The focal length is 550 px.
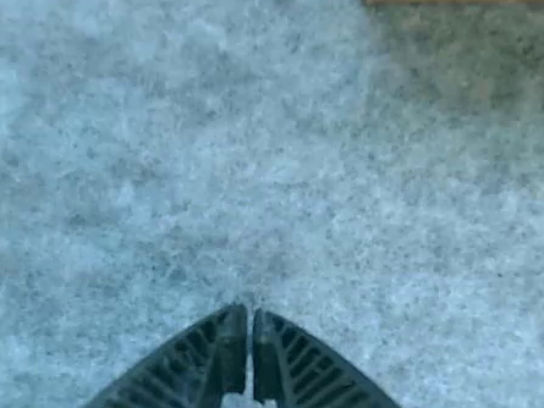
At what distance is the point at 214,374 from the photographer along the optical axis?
106 mm

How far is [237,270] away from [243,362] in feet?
0.094

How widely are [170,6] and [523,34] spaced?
9.4 centimetres

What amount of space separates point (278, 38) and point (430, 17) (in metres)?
0.040

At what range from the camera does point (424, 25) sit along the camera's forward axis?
0.476ft

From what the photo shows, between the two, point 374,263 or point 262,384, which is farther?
point 374,263

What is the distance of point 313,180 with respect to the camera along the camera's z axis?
0.141 meters

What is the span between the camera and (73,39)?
0.154 metres

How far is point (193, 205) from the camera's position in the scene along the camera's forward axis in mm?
143

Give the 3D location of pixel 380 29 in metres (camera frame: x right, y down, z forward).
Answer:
(0.029, -0.046, 0.146)

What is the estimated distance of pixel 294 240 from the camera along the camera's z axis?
139mm

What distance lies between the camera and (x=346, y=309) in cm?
13.5

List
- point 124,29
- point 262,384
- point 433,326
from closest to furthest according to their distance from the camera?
point 262,384, point 433,326, point 124,29

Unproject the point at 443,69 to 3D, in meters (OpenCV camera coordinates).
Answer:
(0.044, -0.035, 0.143)

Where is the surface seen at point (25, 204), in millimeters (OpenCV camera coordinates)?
(-65, 0, 148)

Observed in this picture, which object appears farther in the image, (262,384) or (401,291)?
(401,291)

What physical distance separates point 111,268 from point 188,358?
45 mm

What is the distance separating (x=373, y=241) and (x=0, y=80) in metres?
0.110

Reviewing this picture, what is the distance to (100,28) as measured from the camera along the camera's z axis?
0.154 meters

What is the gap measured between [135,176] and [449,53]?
0.289 ft

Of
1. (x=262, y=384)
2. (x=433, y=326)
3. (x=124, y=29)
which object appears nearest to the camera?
(x=262, y=384)

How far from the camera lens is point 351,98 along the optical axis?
0.472 ft

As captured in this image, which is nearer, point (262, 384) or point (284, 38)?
point (262, 384)
